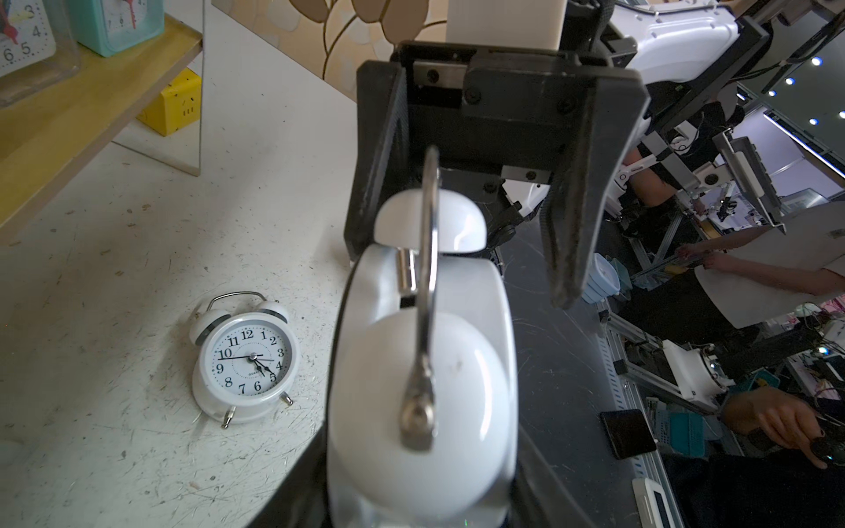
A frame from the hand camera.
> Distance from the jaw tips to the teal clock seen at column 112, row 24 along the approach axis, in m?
around 0.17 m
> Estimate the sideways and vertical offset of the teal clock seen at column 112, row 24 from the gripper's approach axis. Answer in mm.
200 mm left and 132 mm up
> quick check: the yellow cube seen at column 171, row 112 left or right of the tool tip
left
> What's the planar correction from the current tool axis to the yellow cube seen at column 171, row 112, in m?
0.30 m left and 0.08 m up
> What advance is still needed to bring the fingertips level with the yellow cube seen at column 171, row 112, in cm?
around 33 cm
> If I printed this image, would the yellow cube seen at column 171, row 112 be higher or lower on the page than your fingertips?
higher
